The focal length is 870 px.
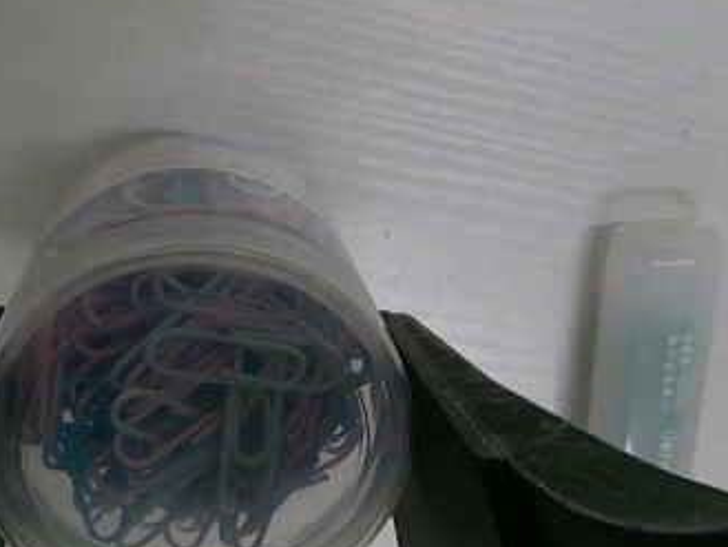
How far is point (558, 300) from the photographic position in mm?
194

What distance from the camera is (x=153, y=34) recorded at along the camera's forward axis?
0.511 ft

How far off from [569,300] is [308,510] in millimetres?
89

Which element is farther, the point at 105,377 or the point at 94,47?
the point at 94,47

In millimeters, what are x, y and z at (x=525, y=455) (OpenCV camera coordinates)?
(15, 17, 88)

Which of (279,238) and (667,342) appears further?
(667,342)

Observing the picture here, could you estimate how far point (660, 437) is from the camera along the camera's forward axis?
0.200 metres

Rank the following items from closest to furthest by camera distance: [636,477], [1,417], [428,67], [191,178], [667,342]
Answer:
1. [636,477]
2. [1,417]
3. [191,178]
4. [428,67]
5. [667,342]

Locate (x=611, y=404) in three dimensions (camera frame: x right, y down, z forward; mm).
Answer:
(53, 28, 198)

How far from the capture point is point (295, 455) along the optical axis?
0.127m

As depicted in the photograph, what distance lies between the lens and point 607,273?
0.190 metres

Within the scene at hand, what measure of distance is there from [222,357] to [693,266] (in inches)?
4.32

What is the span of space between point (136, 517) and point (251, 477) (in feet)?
0.057

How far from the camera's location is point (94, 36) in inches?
6.05

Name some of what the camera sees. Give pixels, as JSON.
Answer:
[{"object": "small round clear tub", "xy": [191, 455]}]

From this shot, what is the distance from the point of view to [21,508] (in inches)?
4.67

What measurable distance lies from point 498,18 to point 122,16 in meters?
0.071

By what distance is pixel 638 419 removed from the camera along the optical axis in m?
0.199
